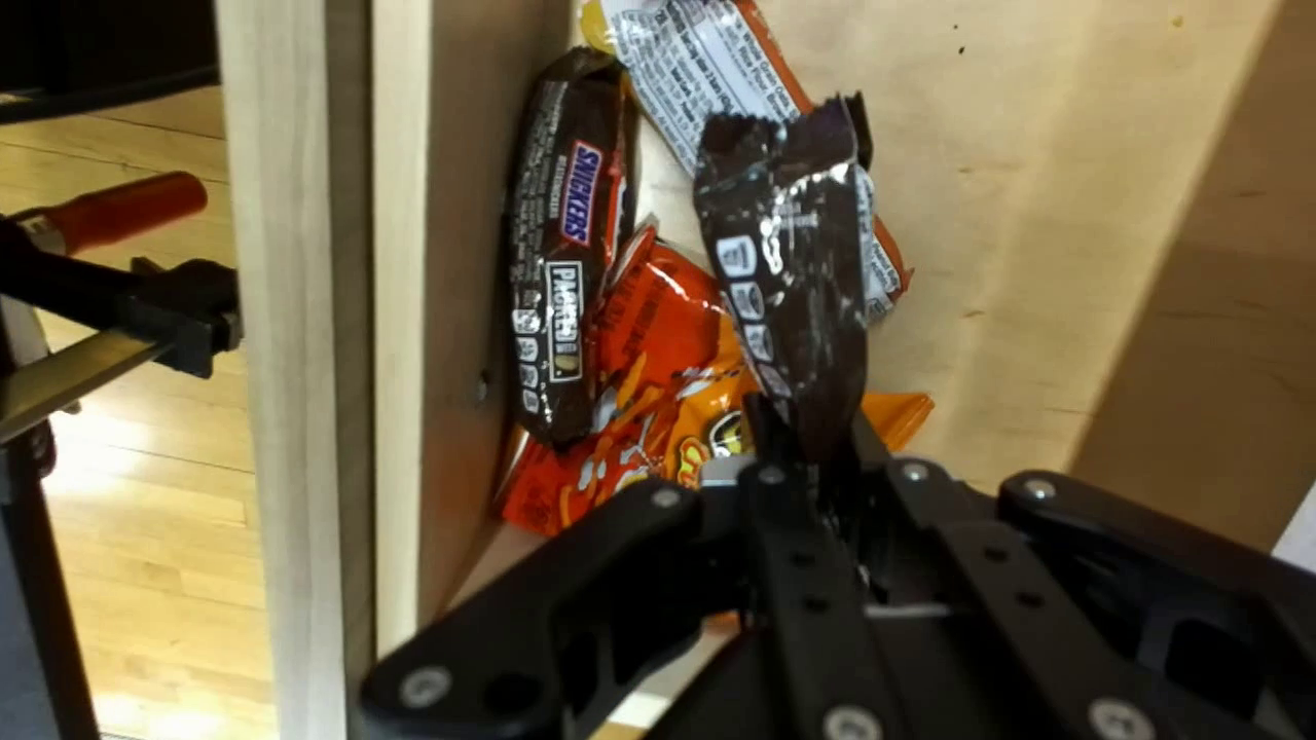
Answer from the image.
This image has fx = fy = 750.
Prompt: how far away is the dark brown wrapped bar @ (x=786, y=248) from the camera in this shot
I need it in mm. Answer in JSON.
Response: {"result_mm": 124}

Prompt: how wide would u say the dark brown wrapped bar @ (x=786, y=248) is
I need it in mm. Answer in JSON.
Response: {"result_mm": 24}

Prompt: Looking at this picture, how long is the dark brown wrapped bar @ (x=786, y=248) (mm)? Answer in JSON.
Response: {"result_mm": 52}

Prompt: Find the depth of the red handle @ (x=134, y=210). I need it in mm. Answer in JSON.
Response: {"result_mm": 313}

